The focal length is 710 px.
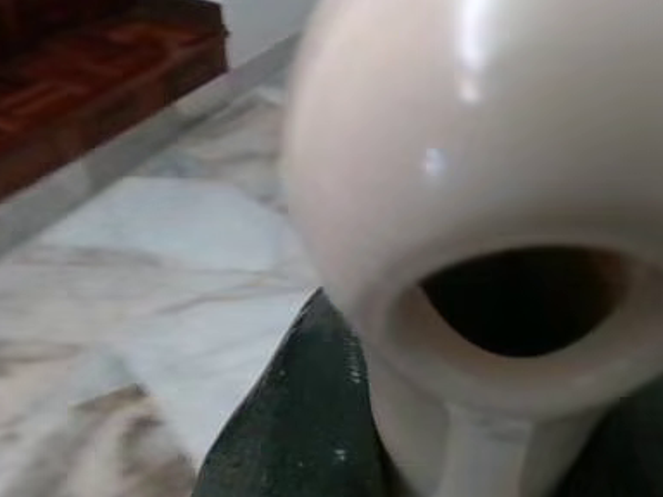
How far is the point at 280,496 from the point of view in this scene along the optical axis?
58 millimetres

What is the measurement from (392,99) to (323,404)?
0.028 meters

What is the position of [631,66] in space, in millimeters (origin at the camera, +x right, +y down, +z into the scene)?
(21, -13, 48)

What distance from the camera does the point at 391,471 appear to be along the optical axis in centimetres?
6.8

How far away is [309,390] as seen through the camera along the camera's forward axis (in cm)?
6.5

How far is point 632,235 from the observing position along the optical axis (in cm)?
5.3

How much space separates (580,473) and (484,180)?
0.033 m

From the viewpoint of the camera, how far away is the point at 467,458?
0.202ft

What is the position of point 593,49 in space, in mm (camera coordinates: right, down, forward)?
(19, -14, 48)

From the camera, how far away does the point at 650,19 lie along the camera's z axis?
48 millimetres

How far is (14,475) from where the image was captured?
96.2 cm

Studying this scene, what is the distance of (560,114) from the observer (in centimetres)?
4.9

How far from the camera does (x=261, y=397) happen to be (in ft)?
0.220

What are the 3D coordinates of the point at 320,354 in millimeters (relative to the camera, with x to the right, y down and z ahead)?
(-1, 10, 68)

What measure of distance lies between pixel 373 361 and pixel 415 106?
0.072ft

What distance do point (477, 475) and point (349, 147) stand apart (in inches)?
1.28
